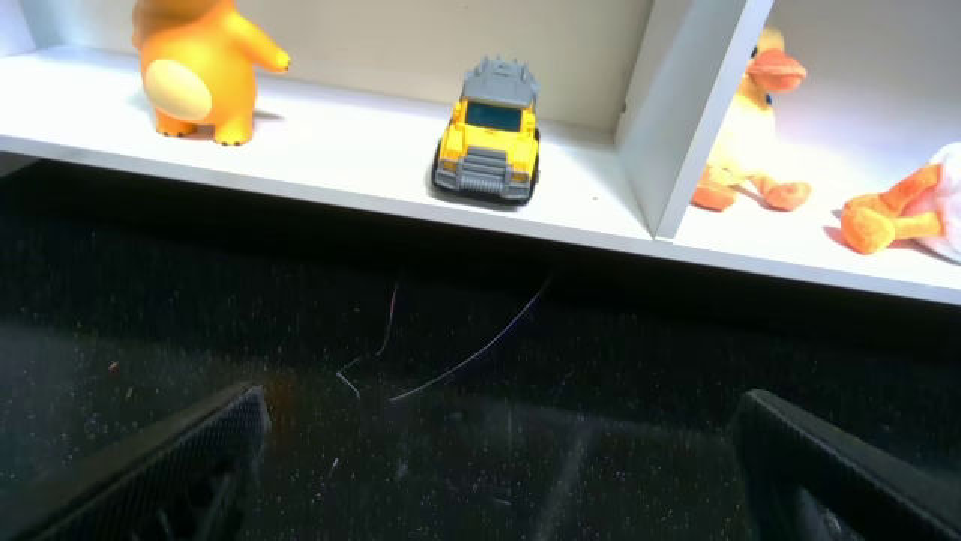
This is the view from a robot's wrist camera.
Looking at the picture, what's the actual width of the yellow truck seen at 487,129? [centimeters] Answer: roughly 5.1 cm
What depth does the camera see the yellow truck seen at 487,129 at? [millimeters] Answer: roughly 276 mm
